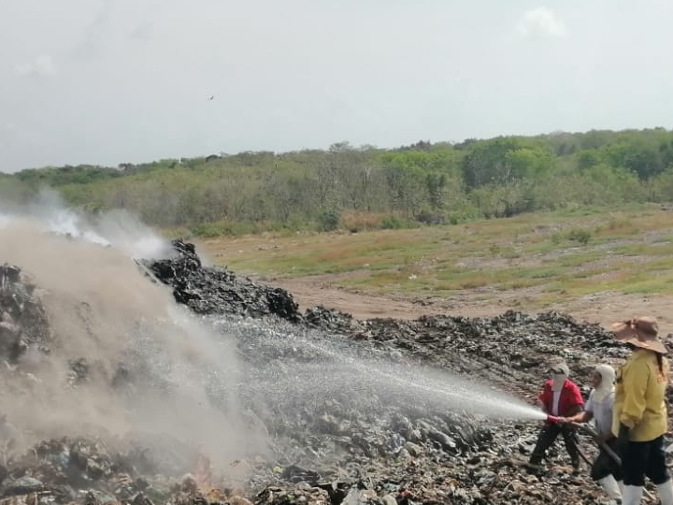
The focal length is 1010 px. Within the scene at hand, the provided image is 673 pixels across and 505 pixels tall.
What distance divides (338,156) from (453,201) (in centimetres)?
1757

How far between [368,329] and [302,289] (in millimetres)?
17458

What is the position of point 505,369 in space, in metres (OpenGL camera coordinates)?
(2.62, -1.84, -15.94)

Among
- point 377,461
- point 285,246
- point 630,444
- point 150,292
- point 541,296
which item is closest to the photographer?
point 630,444

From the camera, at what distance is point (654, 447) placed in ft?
26.1

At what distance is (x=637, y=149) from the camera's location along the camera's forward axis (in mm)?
77539

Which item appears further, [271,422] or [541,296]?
[541,296]

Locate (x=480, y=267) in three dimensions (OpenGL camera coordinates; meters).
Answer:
(5.63, -0.64, -40.20)

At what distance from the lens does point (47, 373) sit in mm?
9696

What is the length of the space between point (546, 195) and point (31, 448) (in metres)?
54.6

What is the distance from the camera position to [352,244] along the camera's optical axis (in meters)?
49.1

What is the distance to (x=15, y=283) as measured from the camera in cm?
1003

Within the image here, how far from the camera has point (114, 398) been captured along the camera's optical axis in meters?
10.1

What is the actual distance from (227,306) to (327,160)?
5739cm

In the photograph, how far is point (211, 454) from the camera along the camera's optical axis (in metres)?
9.47

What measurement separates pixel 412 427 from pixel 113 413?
130 inches

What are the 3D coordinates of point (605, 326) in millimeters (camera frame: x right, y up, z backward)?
(6562, -1845, -25223)

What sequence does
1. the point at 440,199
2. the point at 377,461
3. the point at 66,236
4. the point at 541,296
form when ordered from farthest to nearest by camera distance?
the point at 440,199 → the point at 541,296 → the point at 66,236 → the point at 377,461

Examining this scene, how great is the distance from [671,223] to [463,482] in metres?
41.3

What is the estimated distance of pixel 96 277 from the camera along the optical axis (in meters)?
12.2

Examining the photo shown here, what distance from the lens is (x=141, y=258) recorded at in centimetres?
1769

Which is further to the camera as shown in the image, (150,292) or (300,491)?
(150,292)

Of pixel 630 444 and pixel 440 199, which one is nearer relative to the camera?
pixel 630 444
